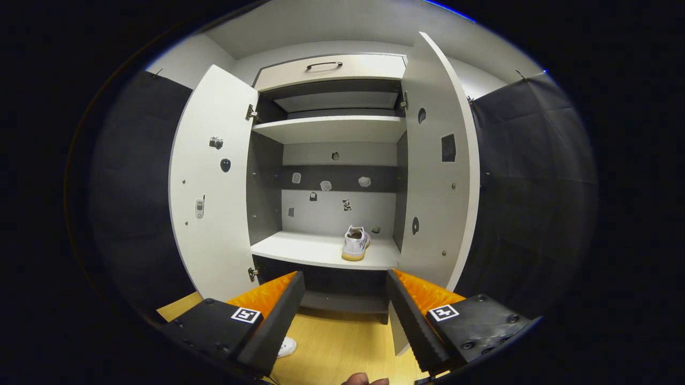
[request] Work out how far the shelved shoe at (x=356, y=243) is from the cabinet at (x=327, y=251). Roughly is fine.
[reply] 5 in
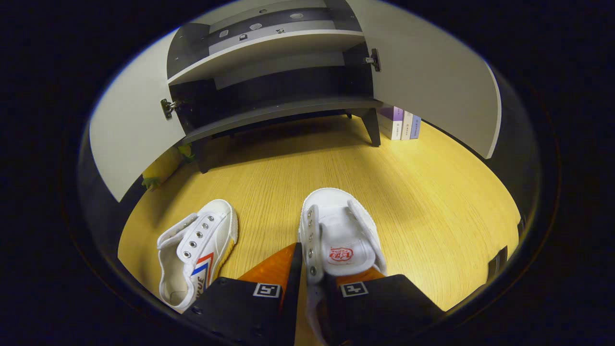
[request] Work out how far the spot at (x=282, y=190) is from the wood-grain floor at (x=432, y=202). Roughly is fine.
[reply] 11 in
